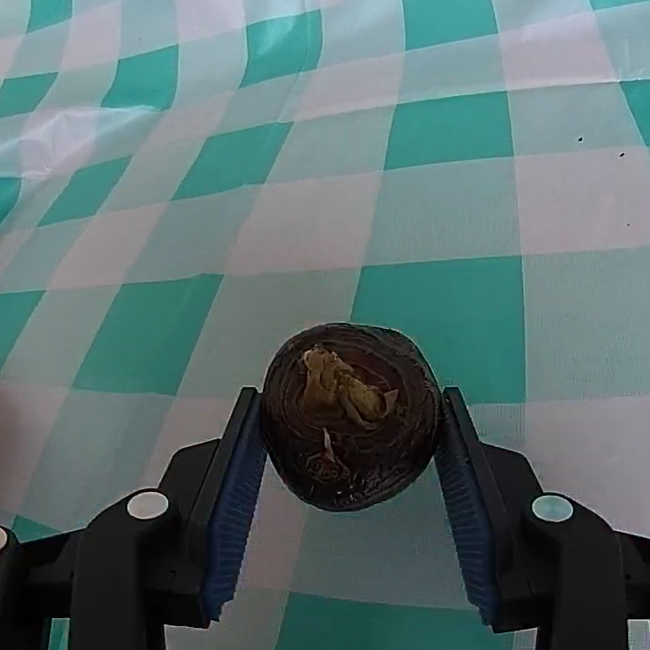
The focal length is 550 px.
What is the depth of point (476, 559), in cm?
7.7
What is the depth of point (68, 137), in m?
0.352
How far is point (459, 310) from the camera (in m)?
0.171
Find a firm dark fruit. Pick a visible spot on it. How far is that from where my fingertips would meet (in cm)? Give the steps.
Where the fingertips would meet: at (354, 421), depth ≈ 12.9 cm
Firm dark fruit: at (347, 396), depth ≈ 10.6 cm
Forward = object depth - fingertip depth = 10.6 - 12.9 = -2.3 cm
Right of the fingertips ≈ -0.2 cm
Down from the fingertips ≈ -1.2 cm
Distance = sqrt(forward^2 + right^2 + down^2) = sqrt((-2.3)^2 + (-0.2)^2 + (-1.2)^2) = 2.6 cm
